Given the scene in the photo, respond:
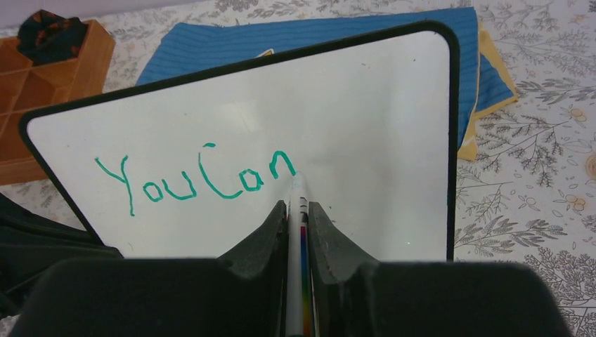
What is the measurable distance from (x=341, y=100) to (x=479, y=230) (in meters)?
0.217

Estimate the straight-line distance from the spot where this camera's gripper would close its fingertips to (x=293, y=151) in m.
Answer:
0.072

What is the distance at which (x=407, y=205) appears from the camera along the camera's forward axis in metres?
0.232

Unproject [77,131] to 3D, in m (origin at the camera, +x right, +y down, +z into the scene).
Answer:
(-0.159, -0.029, 0.214)

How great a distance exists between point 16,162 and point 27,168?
15 mm

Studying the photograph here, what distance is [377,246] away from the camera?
253mm

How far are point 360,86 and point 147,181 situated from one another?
0.172 metres

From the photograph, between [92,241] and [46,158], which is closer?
[46,158]

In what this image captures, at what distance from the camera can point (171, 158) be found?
0.725 feet

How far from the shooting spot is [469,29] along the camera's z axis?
356 millimetres

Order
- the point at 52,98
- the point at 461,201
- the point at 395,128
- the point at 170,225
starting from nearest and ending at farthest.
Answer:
the point at 395,128 → the point at 170,225 → the point at 461,201 → the point at 52,98

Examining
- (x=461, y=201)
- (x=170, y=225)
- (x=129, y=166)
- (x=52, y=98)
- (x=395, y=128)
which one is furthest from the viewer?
(x=52, y=98)

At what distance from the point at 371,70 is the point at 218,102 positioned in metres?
0.100

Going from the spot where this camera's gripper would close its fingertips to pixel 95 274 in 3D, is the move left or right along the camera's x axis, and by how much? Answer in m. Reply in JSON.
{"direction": "left", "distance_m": 0.022}

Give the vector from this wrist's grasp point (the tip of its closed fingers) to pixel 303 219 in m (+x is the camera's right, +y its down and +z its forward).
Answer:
(0.002, 0.003, -0.016)

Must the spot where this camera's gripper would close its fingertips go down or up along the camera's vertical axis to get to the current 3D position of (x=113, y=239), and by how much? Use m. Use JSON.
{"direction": "down", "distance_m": 0.041}

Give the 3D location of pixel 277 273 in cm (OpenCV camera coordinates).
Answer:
(-0.6, 2.8, 8.3)

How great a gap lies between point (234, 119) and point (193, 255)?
135mm

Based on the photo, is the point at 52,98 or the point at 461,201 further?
the point at 52,98

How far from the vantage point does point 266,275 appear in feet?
0.210

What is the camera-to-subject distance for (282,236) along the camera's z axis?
0.101 m

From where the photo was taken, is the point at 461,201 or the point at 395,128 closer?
the point at 395,128

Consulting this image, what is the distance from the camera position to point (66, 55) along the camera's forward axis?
0.459m

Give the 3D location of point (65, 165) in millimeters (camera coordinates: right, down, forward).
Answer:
(-179, -5, 228)

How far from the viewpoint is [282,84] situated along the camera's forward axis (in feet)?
0.632

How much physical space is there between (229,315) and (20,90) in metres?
0.587

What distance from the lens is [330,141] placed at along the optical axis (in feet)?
0.686
